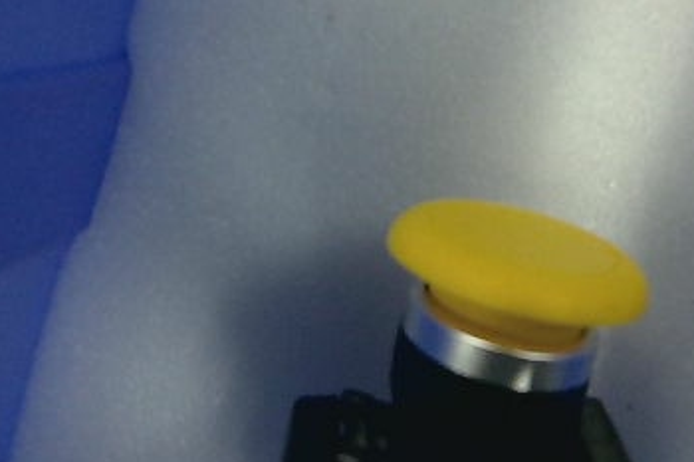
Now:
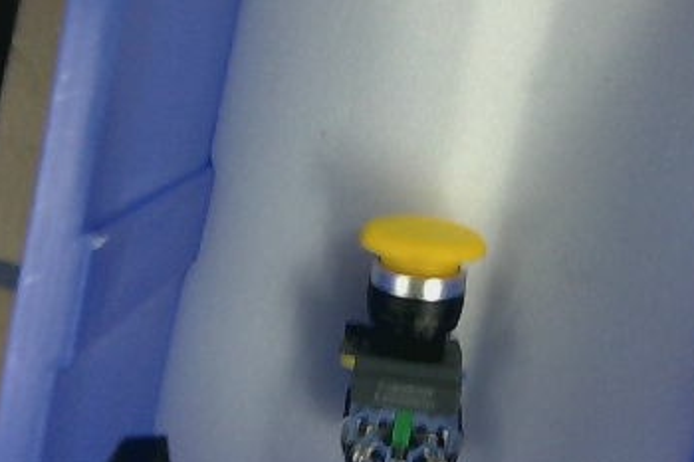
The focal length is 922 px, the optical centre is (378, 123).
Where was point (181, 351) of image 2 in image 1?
[48, 389]
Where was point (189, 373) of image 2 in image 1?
[59, 429]
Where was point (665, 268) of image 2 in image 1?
out of view
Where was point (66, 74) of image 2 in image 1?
out of view
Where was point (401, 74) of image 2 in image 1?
out of view
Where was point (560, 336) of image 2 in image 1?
out of view
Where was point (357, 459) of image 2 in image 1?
out of view
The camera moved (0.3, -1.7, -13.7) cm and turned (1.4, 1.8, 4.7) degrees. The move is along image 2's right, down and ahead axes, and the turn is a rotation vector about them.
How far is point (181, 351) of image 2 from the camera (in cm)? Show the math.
In image 1: (48, 389)
Lens distortion: small
With the camera's turn undone = (48, 389) rotated by (-1.4, -1.8, -4.7) degrees = (37, 445)
Parallax in x = 37 - 181 = -144 px
Pixels from centre = 37 - 378 = -341 px
Depth = (focal length × move right - pixels from centre × move ahead) / parallax = (922 × 0.3 - (-341) × (-13.7)) / (-144) = (276.6 - 4671.7) / (-144) = -4395.1 / (-144) = 30.5 cm
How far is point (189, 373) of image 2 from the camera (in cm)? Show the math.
In image 1: (59, 429)
Lens distortion: small
With the camera's turn undone = (59, 429) rotated by (-1.4, -1.8, -4.7) degrees = (51, 485)
Parallax in x = 51 - 189 = -138 px
Pixels from centre = 51 - 378 = -327 px
Depth = (focal length × move right - pixels from centre × move ahead) / parallax = (922 × 0.3 - (-327) × (-13.7)) / (-138) = (276.6 - 4479.9) / (-138) = -4203.3 / (-138) = 30.5 cm
